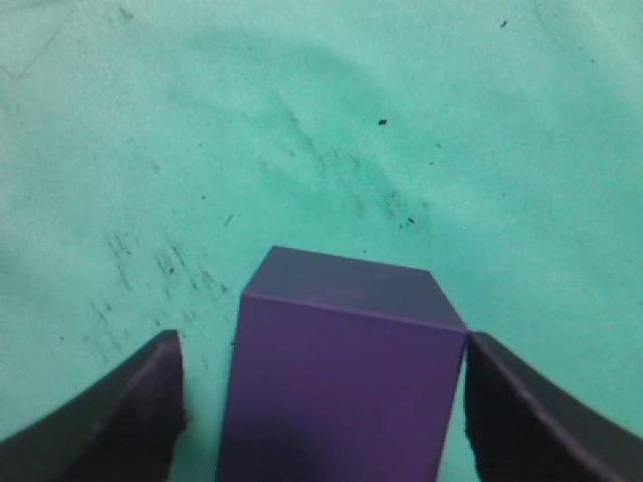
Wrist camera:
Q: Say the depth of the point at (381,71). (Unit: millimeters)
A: 161
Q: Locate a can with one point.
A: Not in frame.
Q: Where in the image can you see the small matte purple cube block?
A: (342,382)
